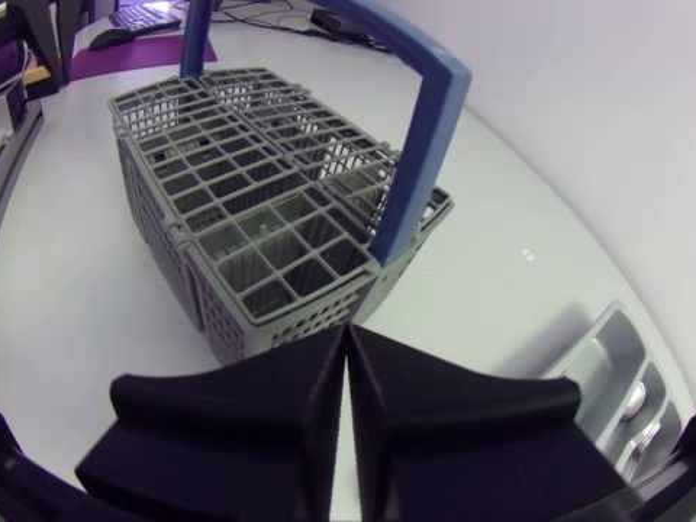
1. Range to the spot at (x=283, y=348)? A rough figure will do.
0.07 m.
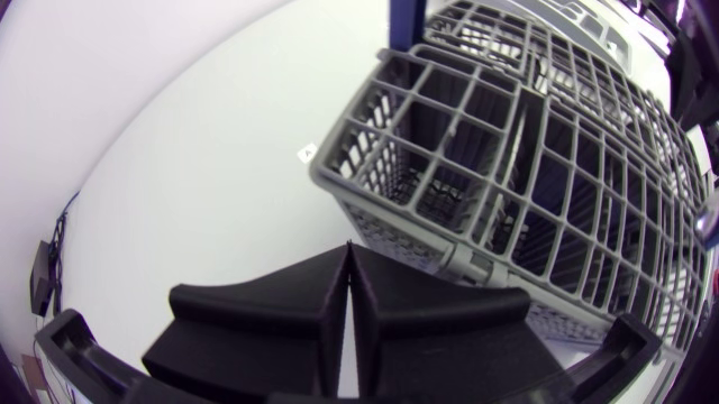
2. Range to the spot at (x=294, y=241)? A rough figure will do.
0.20 m.
